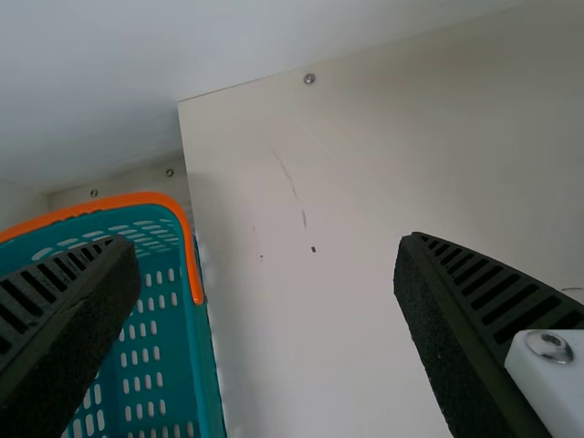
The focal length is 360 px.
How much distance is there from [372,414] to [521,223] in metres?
0.243

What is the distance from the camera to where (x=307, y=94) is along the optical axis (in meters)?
0.429

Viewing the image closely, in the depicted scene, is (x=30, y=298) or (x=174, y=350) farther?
(x=174, y=350)

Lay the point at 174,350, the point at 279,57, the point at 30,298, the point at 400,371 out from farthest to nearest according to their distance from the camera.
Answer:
the point at 174,350, the point at 279,57, the point at 400,371, the point at 30,298

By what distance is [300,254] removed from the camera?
1.269ft

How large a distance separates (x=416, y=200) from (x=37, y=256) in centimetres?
45.8

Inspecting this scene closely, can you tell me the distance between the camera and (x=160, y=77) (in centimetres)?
40.2

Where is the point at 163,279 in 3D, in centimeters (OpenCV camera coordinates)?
(-19.8, 10.2, 54.8)

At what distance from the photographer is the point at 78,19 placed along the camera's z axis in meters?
0.314

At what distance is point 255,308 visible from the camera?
14.99 inches

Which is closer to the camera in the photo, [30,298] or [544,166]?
[30,298]

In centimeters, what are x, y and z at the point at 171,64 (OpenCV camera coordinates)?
(-13.3, -16.3, 38.8)

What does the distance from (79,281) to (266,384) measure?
1.037 feet

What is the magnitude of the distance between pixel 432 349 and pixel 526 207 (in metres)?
0.348

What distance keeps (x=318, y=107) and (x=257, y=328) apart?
261mm

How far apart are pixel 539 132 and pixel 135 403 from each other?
2.059 feet

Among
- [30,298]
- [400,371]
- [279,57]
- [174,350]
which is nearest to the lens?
[30,298]

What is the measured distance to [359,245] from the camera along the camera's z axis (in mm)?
380

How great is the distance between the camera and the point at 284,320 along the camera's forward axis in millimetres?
374

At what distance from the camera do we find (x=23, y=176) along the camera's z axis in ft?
1.743

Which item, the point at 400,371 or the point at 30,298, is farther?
the point at 400,371

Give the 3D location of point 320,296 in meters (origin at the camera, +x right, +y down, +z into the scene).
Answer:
(0.030, 0.087, 0.374)

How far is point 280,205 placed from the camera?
0.402 m
